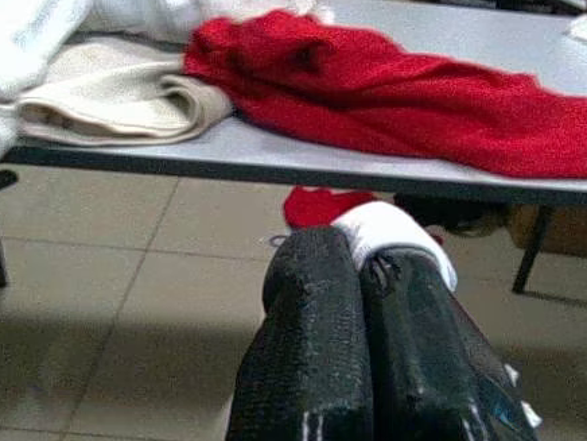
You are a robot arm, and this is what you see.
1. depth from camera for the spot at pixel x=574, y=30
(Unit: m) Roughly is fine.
Approximately 0.81 m.
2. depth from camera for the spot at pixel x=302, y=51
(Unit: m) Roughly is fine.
Approximately 0.39 m.
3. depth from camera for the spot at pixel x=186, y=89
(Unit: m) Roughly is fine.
Approximately 0.41 m.
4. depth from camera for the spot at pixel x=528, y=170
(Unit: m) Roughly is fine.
Approximately 0.40 m.
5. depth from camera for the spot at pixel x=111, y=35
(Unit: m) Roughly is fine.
Approximately 0.48 m.
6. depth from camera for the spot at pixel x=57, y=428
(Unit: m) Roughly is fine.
Approximately 0.91 m.
